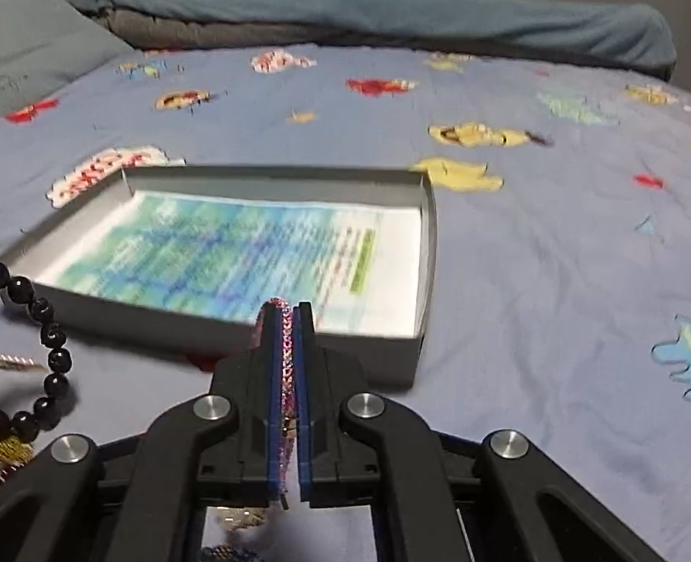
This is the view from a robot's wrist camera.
**closer one? the surface at (326, 306) / the surface at (132, 1)**
the surface at (326, 306)

**Which object, the surface at (454, 23) or the surface at (391, 214), has more distance to the camera?**
the surface at (454, 23)

**What's the distance to the surface at (603, 454) from the camera position, in meters?**
0.179m

**The surface at (326, 306) is how far from the surface at (454, 23), in meters?**
1.006m

**Which has more distance from the camera: the surface at (164, 105) or the surface at (169, 242)?**
the surface at (164, 105)

**Give me the direct distance from the surface at (169, 242) to the surface at (164, 105). I need it in meters.**
0.449m

**Find the real distance, not the image one, between the surface at (603, 454) and the surface at (132, 1). I need it in meters.**
1.502m

